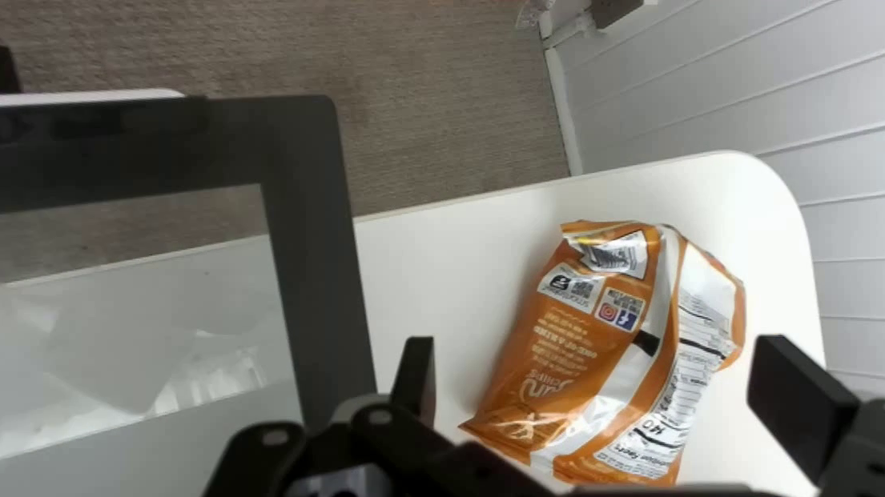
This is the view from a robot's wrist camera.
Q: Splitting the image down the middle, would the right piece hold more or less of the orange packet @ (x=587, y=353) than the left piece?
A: more
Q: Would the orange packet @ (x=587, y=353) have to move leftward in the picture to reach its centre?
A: yes
